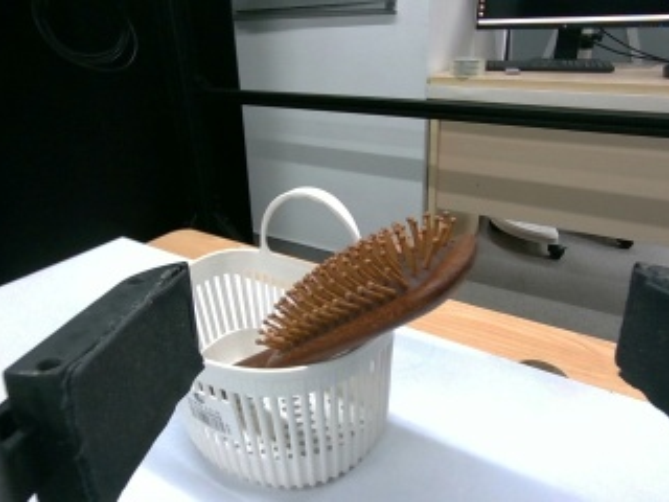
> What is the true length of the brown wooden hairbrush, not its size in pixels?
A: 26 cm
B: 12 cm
B
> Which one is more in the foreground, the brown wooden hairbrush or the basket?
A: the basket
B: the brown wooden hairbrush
B
